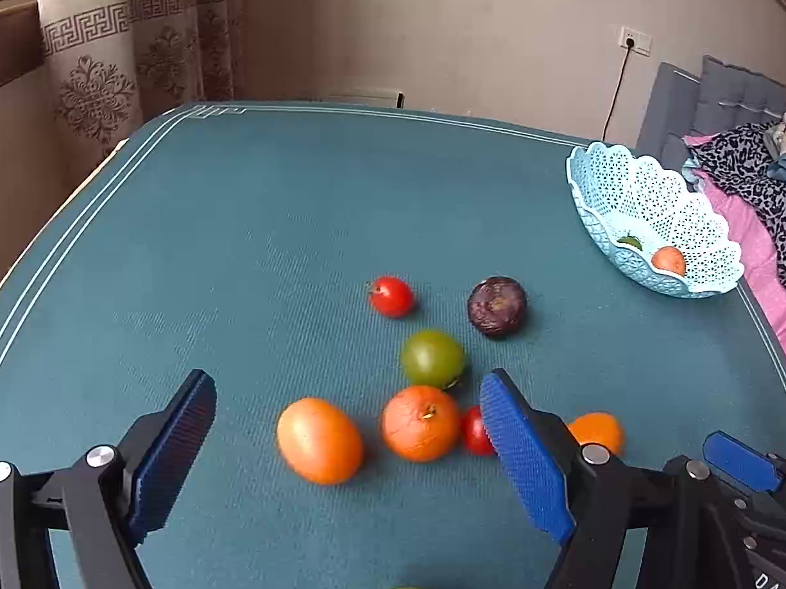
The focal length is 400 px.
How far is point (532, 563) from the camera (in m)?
0.144
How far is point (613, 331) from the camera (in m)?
0.254
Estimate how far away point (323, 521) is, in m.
0.164
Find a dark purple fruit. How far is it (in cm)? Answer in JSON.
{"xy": [497, 307], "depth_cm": 24.2}
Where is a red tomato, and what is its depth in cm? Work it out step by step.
Position in the image: (391, 296)
Endpoints: (375, 280), (407, 312)
Size in the image = √((407 - 375)² + (312 - 280)²) = 45 px
Actual size ≈ 2.9 cm
Distance = focal length × actual size / size in the image = 400 × 2.9 / 45 = 25.8 cm
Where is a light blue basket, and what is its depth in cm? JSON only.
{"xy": [613, 185], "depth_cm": 36.5}
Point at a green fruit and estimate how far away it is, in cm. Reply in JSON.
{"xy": [431, 358], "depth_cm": 20.4}
